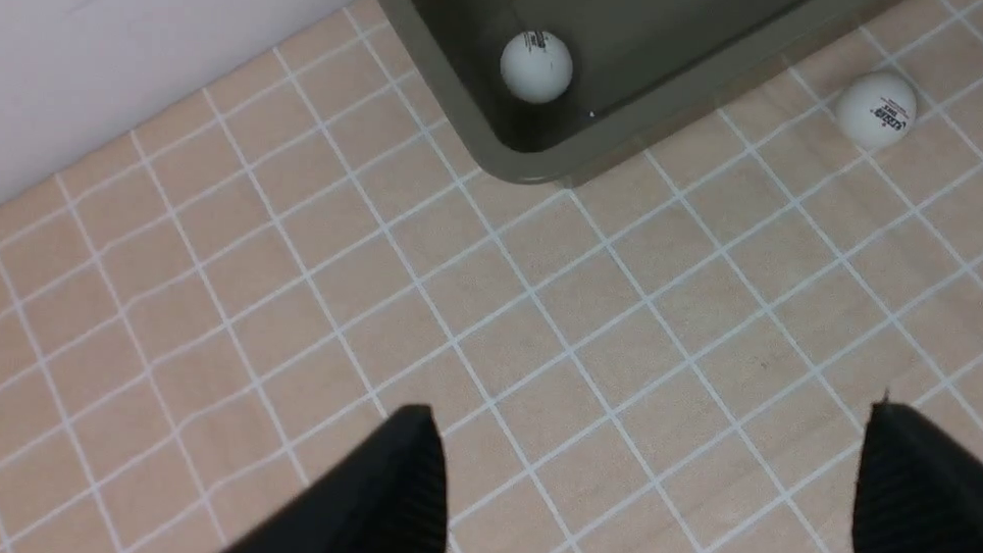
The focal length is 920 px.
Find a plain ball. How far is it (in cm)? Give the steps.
Location: (536, 55)
Endpoints: (501, 67), (572, 67)
Apparent size = 572 − 501 = 71 px
Actual size ≈ 3.9 cm
Distance from the camera = focal length × actual size ÷ apparent size = 920 × 3.9 ÷ 71 = 50.5 cm
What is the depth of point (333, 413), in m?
0.46
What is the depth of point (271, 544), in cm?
8.3
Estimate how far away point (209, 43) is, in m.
0.53
